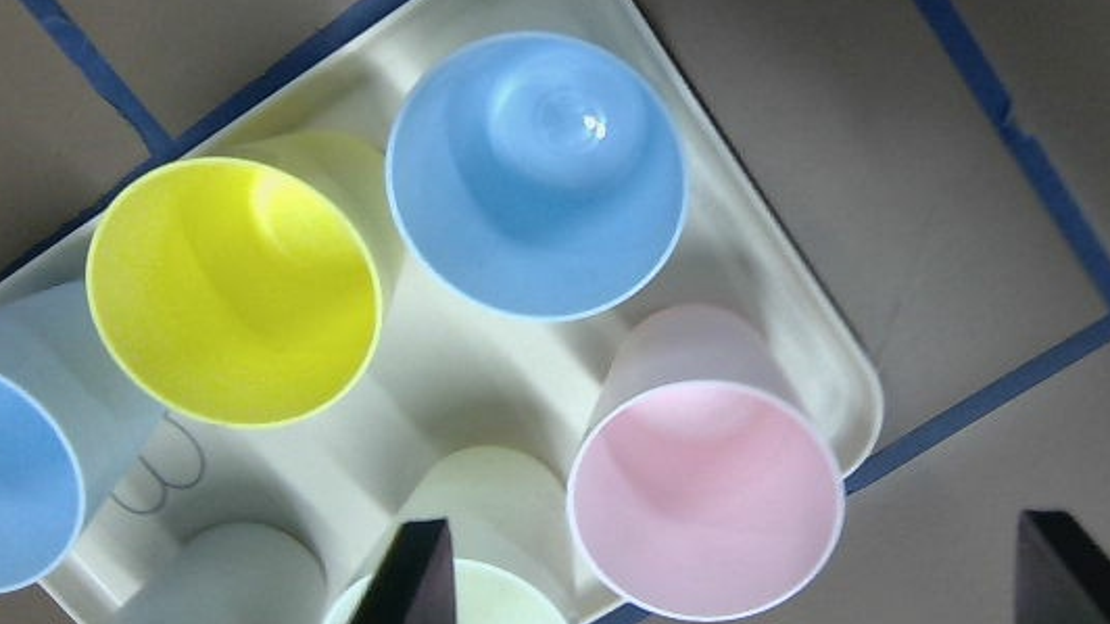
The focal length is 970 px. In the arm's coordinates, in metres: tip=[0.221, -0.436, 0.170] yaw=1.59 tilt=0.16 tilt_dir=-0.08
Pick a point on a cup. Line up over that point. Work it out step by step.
Cup: at (67, 424)
Going straight down, the gripper lands at: (699, 234)
Offset right in the image ≈ -0.168 m
Offset up in the image ≈ -0.026 m
Image right, in the arm's axes = (cos(yaw), sin(yaw)) = (cos(1.59), sin(1.59)) = (-0.019, 1.000)
Image up, in the arm's axes = (-sin(yaw), cos(yaw)) = (-1.000, -0.019)
Move = offset right × image right + offset up × image up = -0.168 × (-0.019, 1.000) + (-0.026) × (-1.000, -0.019) = (0.029, -0.168) m
Target = tip + move = (0.221, -0.436) + (0.029, -0.168) = (0.250, -0.604) m
Length of the move = √(0.029² + (-0.168)²) = 0.170 m
Lined up before moving (within 0.02 m)? 0.170 ≥ 0.02, so no
